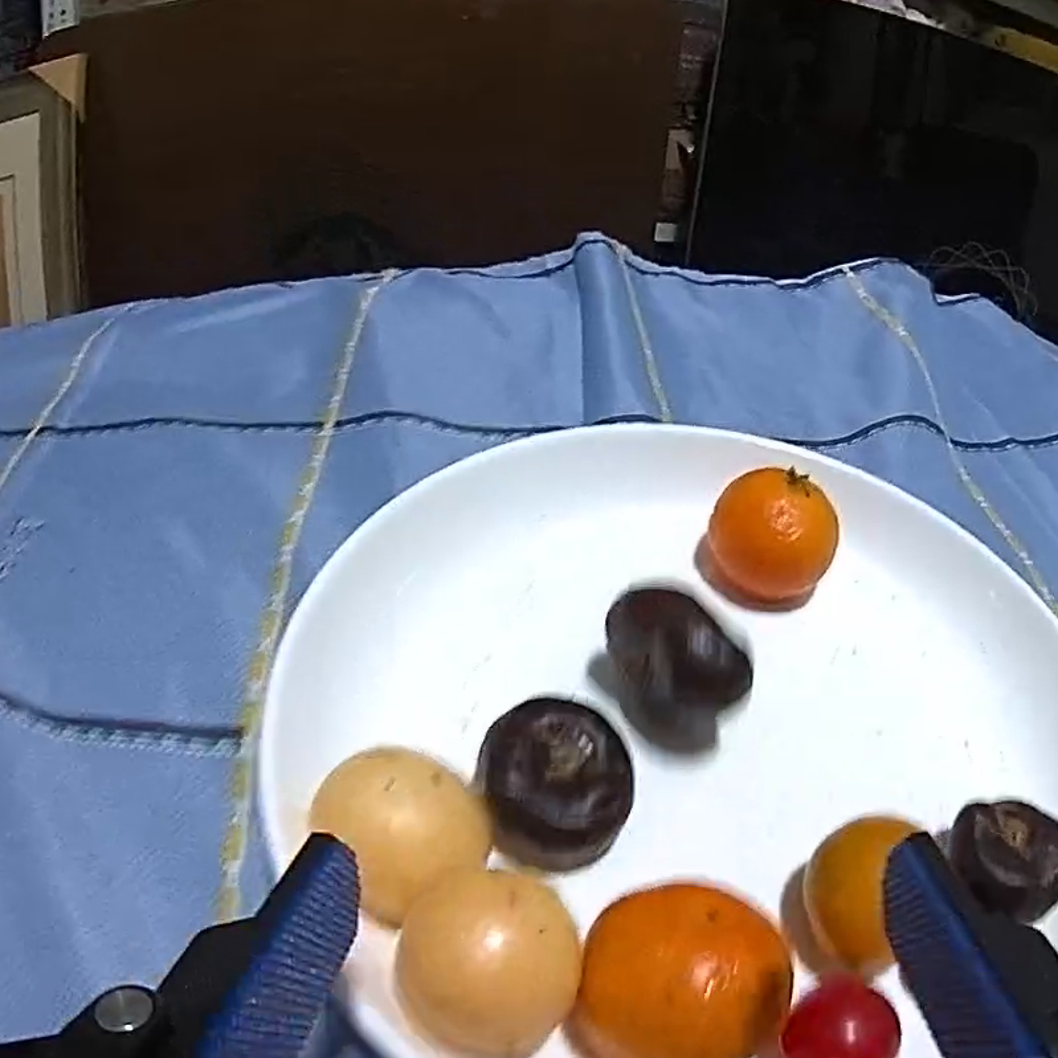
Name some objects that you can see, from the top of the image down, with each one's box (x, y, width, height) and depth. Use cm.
1. orange fruit: [707, 467, 133, 137]; 26.1 cm
2. beige round fruit: [309, 747, 182, 179]; 16.8 cm
3. orange fruit: [802, 816, 118, 161]; 18.1 cm

